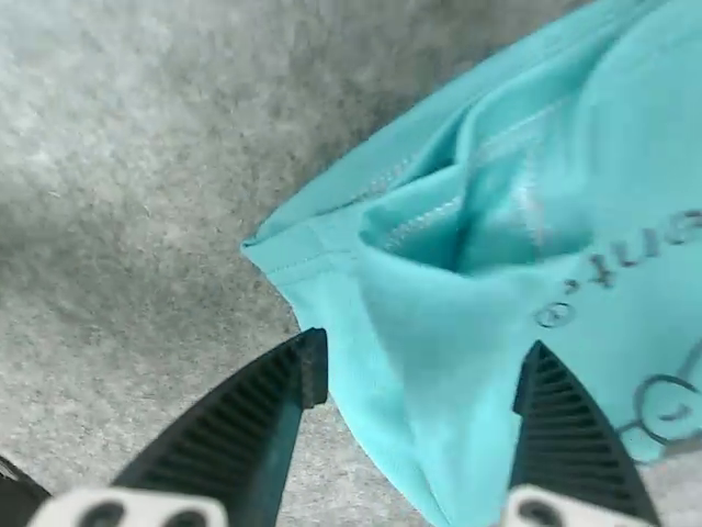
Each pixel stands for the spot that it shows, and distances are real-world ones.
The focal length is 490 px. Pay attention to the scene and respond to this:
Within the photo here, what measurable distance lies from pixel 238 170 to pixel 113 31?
1.97 inches

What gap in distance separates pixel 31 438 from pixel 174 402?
0.227ft

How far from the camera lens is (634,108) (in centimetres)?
14.2

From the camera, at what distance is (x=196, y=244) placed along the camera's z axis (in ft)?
0.562

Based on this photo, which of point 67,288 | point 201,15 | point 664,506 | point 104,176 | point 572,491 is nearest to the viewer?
point 572,491

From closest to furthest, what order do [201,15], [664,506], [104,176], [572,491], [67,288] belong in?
[572,491] → [201,15] → [104,176] → [67,288] → [664,506]

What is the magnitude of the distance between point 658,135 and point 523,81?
45mm

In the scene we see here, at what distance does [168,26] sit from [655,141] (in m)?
0.143

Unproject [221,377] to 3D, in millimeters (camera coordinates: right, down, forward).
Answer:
(-57, 45, 199)

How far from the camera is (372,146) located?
5.60 inches

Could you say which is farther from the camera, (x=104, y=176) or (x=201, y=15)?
(x=104, y=176)

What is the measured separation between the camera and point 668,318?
17.3 centimetres

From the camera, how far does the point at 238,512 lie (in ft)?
0.254

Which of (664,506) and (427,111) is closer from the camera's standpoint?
(427,111)

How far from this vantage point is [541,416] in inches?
3.79

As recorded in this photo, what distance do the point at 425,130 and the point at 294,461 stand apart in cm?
15.8

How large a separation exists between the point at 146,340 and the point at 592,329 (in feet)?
0.541

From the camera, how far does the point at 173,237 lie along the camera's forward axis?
170mm

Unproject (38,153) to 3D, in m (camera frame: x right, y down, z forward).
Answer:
(-0.102, -0.035, 0.156)

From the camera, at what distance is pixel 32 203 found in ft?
0.540

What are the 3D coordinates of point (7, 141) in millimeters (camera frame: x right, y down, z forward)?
(-111, -38, 154)

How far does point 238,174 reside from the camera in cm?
15.9

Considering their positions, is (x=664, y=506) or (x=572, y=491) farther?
(x=664, y=506)
